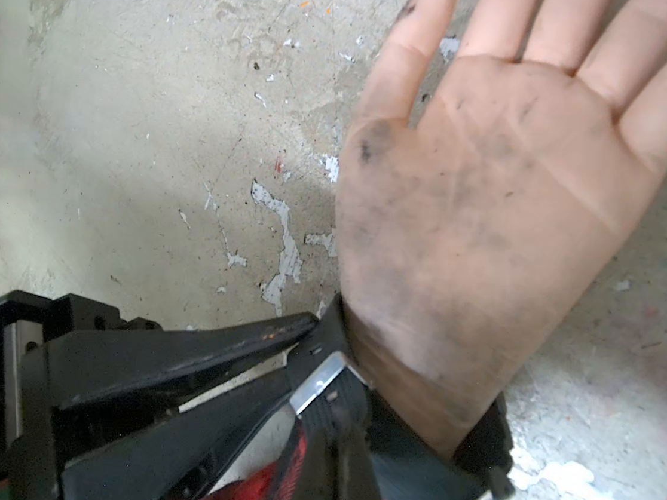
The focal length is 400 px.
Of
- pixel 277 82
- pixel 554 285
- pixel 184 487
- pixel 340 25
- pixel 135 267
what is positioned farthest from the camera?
pixel 135 267

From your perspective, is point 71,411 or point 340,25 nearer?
point 71,411

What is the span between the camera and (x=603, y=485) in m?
0.145

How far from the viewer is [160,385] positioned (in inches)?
5.23

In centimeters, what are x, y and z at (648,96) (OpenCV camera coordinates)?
(8.8, -4.0, 11.1)

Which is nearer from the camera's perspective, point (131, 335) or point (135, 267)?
point (131, 335)

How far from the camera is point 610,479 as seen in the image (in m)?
0.144

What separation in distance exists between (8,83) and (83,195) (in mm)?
206

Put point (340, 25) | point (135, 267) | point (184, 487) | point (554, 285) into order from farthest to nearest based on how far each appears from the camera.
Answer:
1. point (135, 267)
2. point (340, 25)
3. point (184, 487)
4. point (554, 285)

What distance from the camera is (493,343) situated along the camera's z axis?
0.118m

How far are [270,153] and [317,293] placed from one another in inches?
3.03

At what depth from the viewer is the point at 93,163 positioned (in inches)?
12.64

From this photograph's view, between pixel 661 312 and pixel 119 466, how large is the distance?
172 mm

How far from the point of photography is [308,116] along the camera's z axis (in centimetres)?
20.9

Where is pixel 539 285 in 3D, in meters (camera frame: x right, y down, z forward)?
(0.058, 0.009, 0.114)

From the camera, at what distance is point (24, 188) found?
0.390 meters

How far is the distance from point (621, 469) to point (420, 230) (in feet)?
0.343

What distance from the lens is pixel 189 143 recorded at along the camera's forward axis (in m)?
0.259

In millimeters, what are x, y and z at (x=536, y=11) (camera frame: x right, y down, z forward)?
(75, -83, 145)

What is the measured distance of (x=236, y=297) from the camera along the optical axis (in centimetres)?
23.6

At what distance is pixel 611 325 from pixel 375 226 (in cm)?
8.9

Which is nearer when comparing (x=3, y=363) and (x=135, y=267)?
(x=3, y=363)

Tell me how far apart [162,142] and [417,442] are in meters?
0.244
